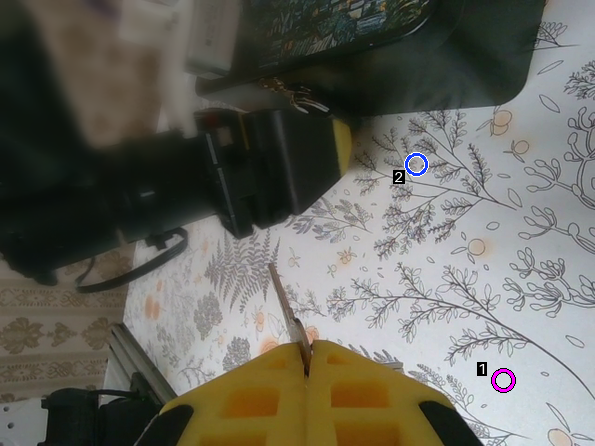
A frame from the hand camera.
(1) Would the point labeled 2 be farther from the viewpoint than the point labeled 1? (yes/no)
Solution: Yes
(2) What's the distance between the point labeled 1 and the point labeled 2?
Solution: 12.8 cm
